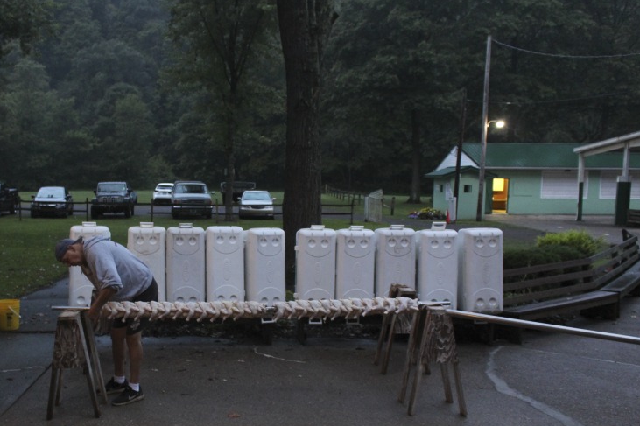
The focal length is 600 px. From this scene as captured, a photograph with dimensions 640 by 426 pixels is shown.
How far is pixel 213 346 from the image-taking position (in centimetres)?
693

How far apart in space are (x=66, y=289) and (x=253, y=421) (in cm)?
657

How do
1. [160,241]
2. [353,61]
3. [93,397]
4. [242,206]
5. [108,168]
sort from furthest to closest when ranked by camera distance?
[108,168] → [353,61] → [242,206] → [160,241] → [93,397]

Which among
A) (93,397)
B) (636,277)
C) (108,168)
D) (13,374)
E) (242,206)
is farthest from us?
(108,168)

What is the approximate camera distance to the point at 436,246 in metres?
7.19

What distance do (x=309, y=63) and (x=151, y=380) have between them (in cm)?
513

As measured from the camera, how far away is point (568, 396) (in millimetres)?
5583

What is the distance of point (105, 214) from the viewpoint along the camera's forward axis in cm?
2948

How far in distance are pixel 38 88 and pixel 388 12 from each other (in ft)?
178

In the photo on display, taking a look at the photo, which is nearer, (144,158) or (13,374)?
(13,374)

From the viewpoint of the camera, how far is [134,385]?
516cm

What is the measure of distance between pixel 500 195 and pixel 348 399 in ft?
109

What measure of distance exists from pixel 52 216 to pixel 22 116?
51768 mm

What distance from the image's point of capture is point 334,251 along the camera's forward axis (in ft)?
23.6

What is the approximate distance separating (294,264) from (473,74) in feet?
141

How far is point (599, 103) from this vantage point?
161ft

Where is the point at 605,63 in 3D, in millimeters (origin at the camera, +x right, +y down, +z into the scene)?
(22438, -11768, 47061)

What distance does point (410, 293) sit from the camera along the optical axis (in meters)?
6.03

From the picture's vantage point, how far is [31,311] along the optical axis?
27.8 feet

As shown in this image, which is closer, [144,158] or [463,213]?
[463,213]

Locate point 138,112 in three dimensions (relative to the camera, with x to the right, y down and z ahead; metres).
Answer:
(-23.15, -12.86, 76.67)

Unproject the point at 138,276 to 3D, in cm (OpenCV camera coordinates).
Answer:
(-155, 55, 514)

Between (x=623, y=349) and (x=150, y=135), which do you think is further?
(x=150, y=135)
